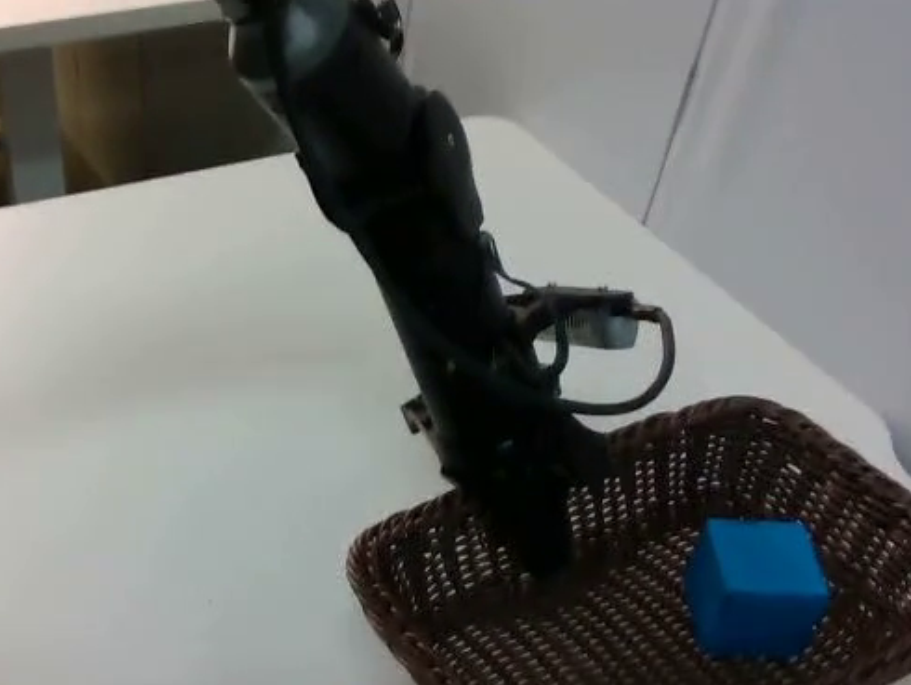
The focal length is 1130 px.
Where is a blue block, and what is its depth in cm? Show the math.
Location: (755, 585)
Edge pixels: (685, 590), (830, 590)
Size in the image = 830 − 685 = 145 px
Actual size ≈ 7.9 cm
Depth = focal length × actual size ÷ size in the image = 1130 × 7.9 ÷ 145 = 61.6 cm
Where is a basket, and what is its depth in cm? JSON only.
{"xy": [616, 680], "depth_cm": 61.2}
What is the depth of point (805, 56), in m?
0.78
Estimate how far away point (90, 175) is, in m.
2.04
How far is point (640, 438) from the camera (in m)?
0.66
